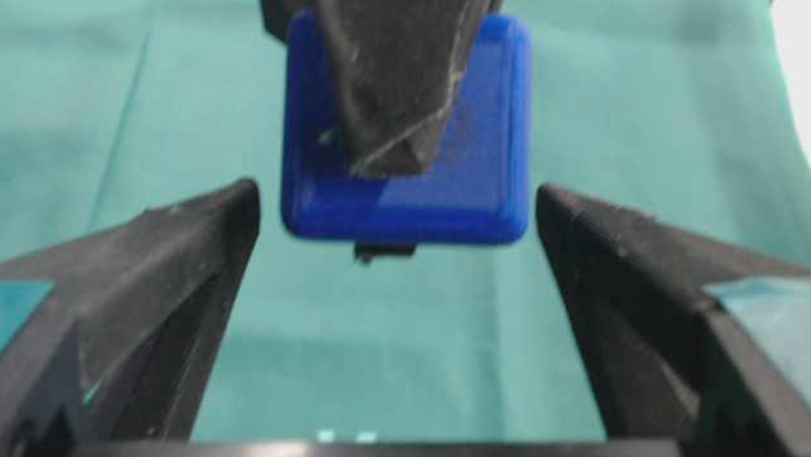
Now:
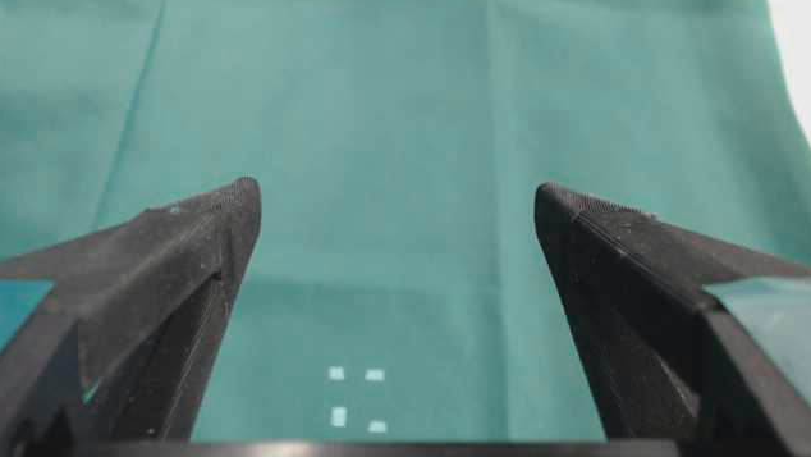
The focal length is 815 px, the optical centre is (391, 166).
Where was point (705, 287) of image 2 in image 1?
on the gripper
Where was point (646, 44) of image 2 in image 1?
[649, 76]
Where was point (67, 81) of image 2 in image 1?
[45, 120]
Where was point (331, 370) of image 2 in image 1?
[320, 434]
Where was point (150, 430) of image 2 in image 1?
on the gripper
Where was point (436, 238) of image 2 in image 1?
[431, 288]
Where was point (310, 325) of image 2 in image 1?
[297, 384]
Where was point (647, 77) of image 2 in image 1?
[650, 112]
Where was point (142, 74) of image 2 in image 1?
[124, 112]
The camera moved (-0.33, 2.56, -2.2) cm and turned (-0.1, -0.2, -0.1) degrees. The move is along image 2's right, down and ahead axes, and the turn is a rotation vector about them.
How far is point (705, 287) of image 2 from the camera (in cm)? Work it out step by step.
Match in image 1: it moves with the camera, so can't triangulate
Depth ≈ 10.1 cm
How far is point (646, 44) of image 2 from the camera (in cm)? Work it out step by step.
Match in image 1: (649, 76)
Lens distortion: small
Corrected for the turn = (649, 76) rotated by (0.1, 0.2, 0.1) degrees = (652, 75)
Disparity in y = 75 - 44 = 31 px
Pixels from centre = 75 - 166 = -91 px
Depth = (focal length · move down - pixels from centre · move ahead) / disparity = (815 · 2.56 - (-91) · (-2.2)) / 31 = (2086.4 - 200.2) / 31 = 1886.2 / 31 = 60.8 cm
